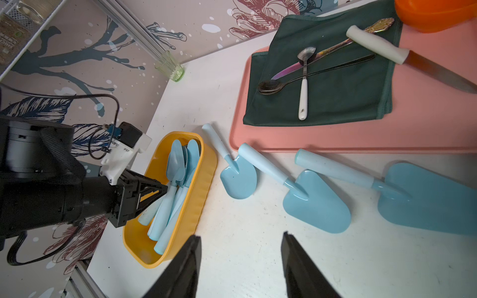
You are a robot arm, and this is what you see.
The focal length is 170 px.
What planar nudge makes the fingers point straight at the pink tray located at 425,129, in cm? right: 24.5cm, up: 0.9cm
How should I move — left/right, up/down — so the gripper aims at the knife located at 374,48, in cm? right: 22.3cm, up: 10.1cm
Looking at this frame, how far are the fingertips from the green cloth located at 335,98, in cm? 28.9cm
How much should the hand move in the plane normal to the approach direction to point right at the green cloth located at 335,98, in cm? right: 16.5cm, up: 2.8cm
